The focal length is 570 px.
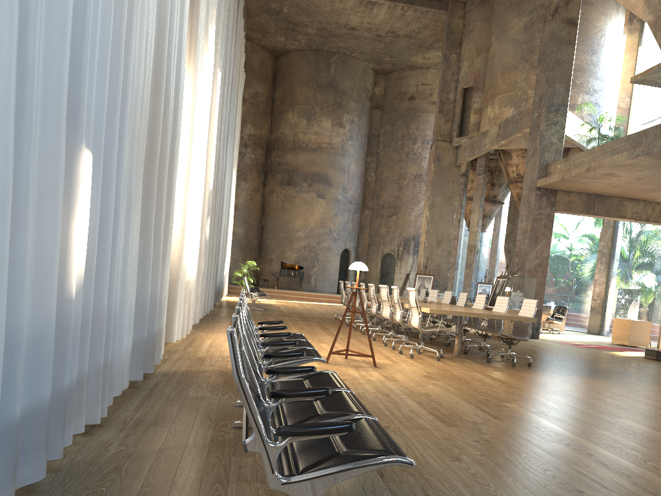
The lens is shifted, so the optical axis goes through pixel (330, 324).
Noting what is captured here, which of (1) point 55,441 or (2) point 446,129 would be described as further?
(2) point 446,129

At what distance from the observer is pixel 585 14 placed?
17.0m

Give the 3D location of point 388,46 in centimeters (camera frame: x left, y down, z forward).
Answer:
(-260, -1237, 2521)

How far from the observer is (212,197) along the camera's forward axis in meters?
10.7

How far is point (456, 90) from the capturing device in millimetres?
20955

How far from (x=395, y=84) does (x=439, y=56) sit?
9.59ft

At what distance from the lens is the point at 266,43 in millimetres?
26218

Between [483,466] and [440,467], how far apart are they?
0.99ft

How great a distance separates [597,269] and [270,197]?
15.3 m

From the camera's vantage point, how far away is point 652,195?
1402 centimetres

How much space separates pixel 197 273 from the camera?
9.13m

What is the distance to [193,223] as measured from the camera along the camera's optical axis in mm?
7418

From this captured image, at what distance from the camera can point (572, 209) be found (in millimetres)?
14576

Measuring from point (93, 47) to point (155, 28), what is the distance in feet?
5.66

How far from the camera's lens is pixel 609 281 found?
33.4 metres

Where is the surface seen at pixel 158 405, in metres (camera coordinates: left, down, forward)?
(1.25, 0.59, 4.12)

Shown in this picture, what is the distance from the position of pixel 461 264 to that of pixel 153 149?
27.3 m

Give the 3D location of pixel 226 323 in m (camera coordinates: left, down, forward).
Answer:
(2.01, -0.03, 10.95)

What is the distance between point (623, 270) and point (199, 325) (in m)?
32.0

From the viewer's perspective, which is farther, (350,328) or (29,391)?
(350,328)

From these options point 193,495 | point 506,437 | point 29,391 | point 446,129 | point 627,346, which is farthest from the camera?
point 446,129

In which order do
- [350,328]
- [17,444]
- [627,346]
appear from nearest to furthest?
[17,444] < [350,328] < [627,346]
